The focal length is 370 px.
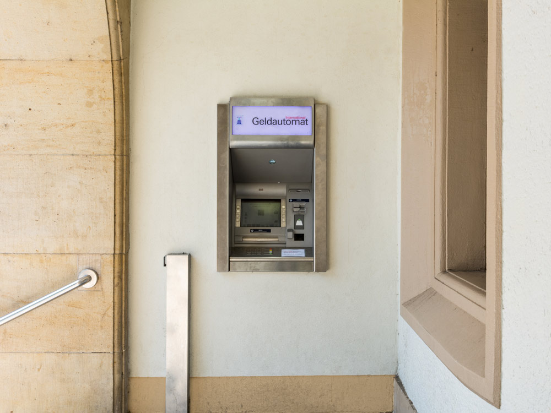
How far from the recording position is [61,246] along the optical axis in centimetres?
266

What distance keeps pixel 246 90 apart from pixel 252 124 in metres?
0.28

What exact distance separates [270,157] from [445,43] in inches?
50.9

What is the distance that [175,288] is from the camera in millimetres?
2691

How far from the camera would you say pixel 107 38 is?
101 inches

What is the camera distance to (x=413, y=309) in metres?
2.21

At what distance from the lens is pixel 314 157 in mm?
2709

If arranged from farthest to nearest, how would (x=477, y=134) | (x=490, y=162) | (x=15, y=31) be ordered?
1. (x=15, y=31)
2. (x=477, y=134)
3. (x=490, y=162)

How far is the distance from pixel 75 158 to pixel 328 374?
2.40 m

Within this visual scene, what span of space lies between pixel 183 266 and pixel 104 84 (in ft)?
4.60

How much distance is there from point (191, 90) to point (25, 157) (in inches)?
49.8

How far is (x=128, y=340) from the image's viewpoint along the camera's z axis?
2.73 metres

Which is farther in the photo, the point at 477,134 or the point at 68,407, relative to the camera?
the point at 68,407

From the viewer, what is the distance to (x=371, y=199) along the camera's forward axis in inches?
108

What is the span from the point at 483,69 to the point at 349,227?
130 cm

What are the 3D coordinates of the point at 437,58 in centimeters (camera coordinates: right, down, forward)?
(90, -82, 207)

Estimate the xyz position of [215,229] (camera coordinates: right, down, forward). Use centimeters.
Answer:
(-44, 17, 274)

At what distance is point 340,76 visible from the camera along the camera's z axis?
2.72 meters

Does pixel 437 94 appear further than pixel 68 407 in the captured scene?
No

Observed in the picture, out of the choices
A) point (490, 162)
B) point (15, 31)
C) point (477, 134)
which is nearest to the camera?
point (490, 162)

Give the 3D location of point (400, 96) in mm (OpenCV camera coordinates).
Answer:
(910, -798, 2709)

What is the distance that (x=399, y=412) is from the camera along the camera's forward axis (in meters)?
2.60

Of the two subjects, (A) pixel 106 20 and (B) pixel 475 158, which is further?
(A) pixel 106 20
